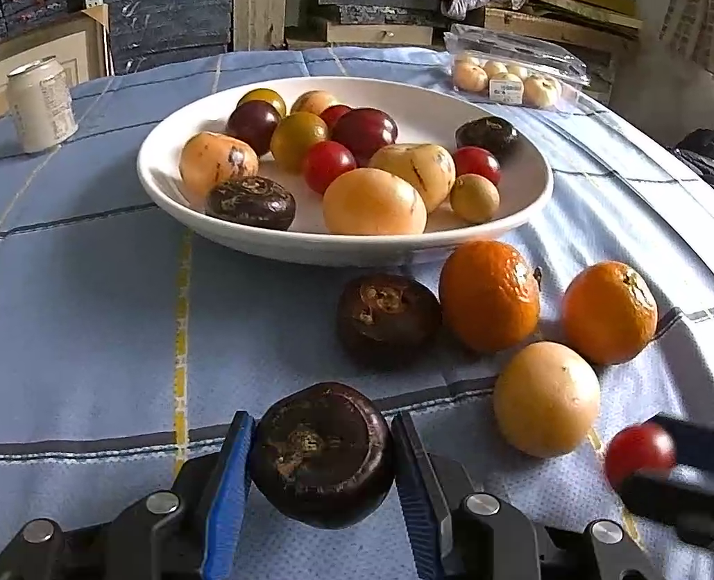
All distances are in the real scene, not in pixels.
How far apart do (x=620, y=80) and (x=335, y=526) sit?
191.1cm

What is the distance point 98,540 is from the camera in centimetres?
6.2

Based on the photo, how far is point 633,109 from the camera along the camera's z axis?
4.416ft

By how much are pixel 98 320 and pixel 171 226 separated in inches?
2.98

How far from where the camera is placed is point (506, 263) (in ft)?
0.514

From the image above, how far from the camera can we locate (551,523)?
122 millimetres

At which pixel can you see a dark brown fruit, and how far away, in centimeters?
(323, 457), 10.1 centimeters

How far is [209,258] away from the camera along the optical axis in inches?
8.23

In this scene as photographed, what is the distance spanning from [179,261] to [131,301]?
3.4 cm

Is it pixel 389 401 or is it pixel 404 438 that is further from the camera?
pixel 389 401

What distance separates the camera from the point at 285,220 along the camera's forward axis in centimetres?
19.6

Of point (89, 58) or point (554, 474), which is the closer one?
point (554, 474)

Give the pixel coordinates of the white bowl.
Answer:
[177,199]

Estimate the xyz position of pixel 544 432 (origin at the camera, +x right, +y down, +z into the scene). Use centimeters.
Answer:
(6.4, 4.7, 12.8)

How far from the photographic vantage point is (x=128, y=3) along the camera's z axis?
0.939 m

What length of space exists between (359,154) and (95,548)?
23.8 centimetres

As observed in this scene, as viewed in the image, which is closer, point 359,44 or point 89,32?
point 89,32

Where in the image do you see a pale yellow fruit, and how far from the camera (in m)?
(546, 399), 0.130 m

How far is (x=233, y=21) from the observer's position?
3.613 ft

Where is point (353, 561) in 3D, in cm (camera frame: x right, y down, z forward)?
(0.0, 8.3, 11.2)
